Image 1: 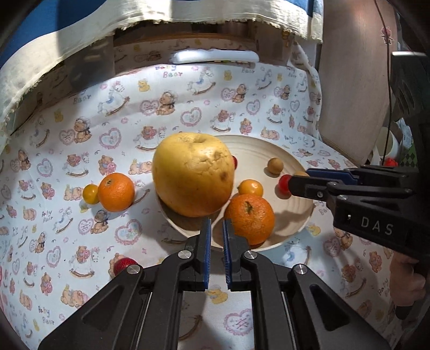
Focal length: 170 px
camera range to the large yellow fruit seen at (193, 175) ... 134 millimetres.
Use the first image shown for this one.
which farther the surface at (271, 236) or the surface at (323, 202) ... The surface at (323, 202).
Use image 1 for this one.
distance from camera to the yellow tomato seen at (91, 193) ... 179 millimetres.
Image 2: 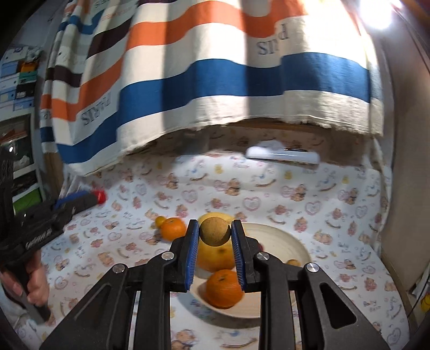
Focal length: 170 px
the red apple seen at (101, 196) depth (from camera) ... 178 millimetres.
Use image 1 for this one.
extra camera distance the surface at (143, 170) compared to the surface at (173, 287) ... 188 millimetres.
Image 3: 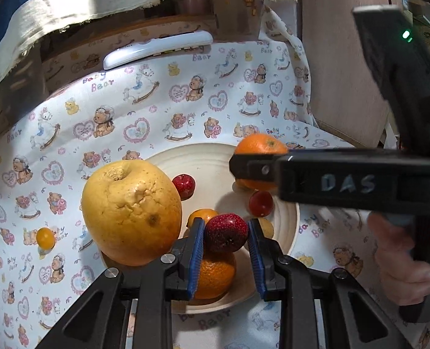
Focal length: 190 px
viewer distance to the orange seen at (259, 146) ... 142 millimetres.
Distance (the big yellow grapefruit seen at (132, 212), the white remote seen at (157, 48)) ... 184 millimetres.
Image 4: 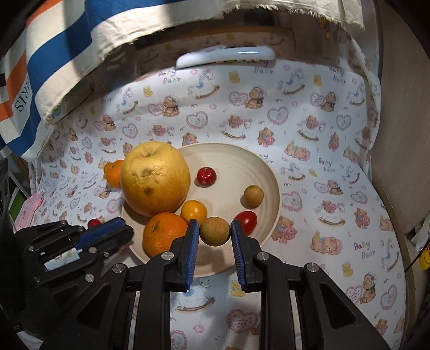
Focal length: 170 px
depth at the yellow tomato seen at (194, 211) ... 169 millimetres.
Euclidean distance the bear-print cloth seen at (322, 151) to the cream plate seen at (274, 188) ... 151 millimetres.
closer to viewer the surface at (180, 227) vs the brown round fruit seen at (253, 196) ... The surface at (180, 227).
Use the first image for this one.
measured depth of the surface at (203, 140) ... 159 millimetres.
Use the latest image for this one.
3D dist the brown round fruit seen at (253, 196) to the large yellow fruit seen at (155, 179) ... 107 millimetres.
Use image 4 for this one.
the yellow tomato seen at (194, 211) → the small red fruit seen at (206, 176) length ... 59 millimetres.
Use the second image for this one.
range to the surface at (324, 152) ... 338 millimetres.
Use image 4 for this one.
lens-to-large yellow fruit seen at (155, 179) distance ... 156 millimetres.
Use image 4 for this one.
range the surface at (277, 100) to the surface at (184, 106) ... 144 millimetres.
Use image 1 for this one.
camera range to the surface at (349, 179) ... 113 millimetres.
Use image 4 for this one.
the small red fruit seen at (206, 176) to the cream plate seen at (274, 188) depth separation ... 30 millimetres.
